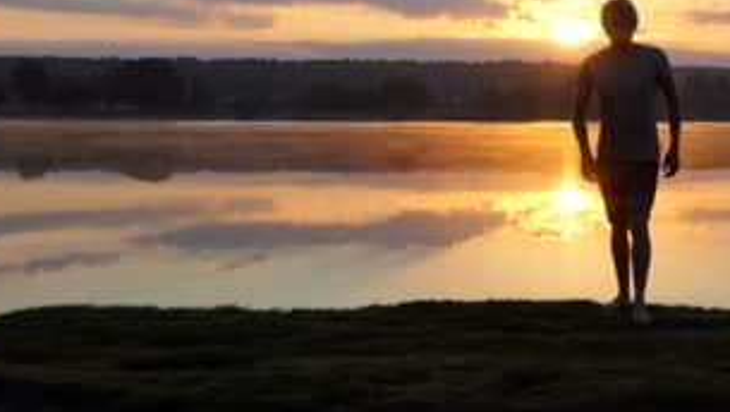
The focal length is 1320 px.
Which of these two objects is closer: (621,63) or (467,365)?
(467,365)

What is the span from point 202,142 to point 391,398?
6148 cm

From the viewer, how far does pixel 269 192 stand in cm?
3576

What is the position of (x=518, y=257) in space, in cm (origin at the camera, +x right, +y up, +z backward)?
(265, -89, -2282)

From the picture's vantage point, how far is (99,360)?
11.3m

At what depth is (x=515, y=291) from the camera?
1956 centimetres

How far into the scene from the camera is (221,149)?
61.0 m

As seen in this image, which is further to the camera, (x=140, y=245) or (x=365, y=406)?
(x=140, y=245)

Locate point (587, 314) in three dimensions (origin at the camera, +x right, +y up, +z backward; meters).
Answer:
(2.20, -1.08, -13.00)

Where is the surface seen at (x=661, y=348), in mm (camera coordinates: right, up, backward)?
(2505, -1205, -11049)

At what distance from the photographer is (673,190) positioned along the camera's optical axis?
37039mm

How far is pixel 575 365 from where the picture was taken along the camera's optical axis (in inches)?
400

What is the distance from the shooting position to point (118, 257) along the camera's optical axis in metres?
22.9

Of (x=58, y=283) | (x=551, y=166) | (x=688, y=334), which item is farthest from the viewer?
(x=551, y=166)

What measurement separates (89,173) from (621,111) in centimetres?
3301

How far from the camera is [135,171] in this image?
44.5 m

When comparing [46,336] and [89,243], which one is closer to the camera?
[46,336]

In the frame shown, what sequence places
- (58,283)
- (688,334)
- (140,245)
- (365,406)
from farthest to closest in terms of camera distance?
(140,245) > (58,283) > (688,334) > (365,406)

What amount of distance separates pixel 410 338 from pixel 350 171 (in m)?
33.6

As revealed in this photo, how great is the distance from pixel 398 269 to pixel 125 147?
44034 mm

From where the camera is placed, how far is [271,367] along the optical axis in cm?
1057

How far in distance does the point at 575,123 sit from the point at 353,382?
4179 millimetres

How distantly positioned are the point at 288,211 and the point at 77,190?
8.59 meters
